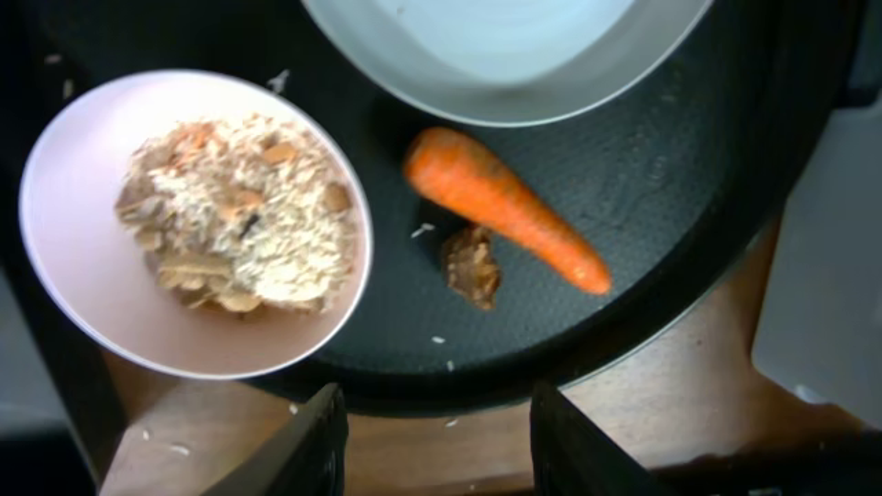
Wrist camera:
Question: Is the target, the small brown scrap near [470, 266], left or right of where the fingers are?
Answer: Right

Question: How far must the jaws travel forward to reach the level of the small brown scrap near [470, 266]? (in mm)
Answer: 119 millimeters

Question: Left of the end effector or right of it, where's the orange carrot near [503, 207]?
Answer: Right

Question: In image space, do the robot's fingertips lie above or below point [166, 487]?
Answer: Above

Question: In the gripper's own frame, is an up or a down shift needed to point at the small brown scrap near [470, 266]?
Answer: Down

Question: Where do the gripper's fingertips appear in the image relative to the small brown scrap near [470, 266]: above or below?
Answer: Below

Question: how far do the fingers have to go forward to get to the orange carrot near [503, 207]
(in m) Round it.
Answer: 0.11 meters

